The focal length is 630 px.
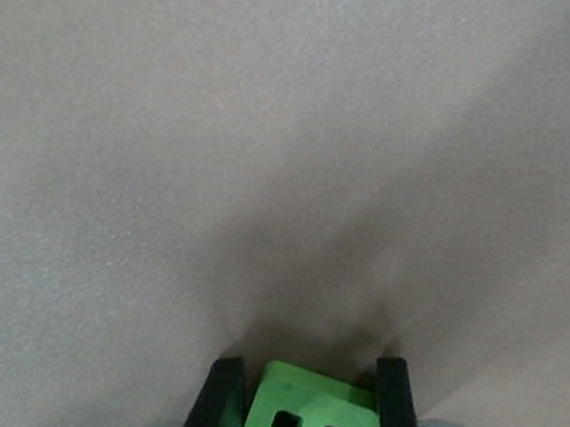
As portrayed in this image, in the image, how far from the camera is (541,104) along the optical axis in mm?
141

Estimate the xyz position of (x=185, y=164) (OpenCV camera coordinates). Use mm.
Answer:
(-23, -12, 152)

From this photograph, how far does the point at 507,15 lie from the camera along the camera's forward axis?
0.137m

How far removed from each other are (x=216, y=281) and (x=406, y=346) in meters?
0.050

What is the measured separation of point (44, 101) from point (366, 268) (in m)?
0.086

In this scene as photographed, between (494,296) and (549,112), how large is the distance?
4.7 centimetres

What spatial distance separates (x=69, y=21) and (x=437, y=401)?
0.128m

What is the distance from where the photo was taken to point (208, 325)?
0.528 ft

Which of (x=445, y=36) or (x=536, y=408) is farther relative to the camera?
(x=536, y=408)

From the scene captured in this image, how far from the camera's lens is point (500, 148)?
0.473 ft

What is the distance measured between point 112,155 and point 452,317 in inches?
3.59

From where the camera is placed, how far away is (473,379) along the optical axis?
0.159 meters

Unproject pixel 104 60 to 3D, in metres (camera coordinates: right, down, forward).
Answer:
(-0.041, -0.035, 0.147)

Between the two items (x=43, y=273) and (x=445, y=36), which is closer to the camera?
(x=445, y=36)

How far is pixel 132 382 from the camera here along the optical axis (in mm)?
166

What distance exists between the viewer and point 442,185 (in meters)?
0.148

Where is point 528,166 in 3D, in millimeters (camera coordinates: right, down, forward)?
(58, -11, 145)

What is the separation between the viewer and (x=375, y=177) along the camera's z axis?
14.9 cm

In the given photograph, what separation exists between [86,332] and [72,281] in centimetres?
1.3

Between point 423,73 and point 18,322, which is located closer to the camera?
point 423,73

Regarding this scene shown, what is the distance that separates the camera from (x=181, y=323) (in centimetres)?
16.1
